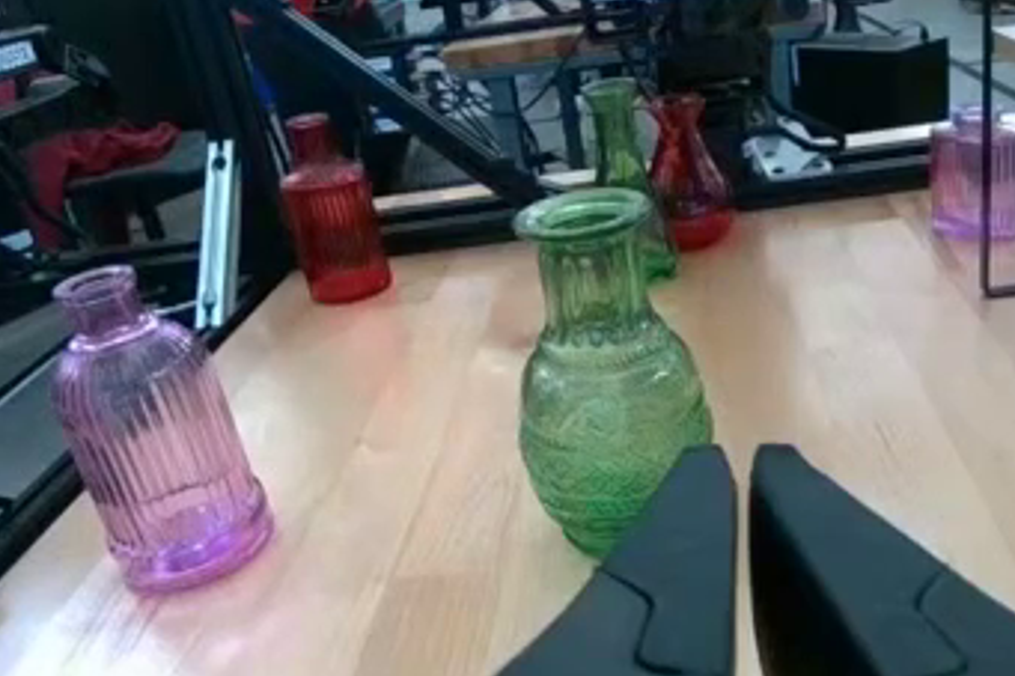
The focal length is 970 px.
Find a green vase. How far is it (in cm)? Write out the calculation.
Pixel: (617, 412)
Edges: (520, 392), (684, 346)
Size in the image = sqrt((684 - 520)**2 + (392 - 346)**2) = 170 px
Real size ~ 6.0 cm
Distance from the camera = focal length * real size / size in the image = 970 * 6.0 / 170 = 34.2 cm
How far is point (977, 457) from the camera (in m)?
0.40
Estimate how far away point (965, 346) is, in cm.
49.1
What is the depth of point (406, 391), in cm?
53.1
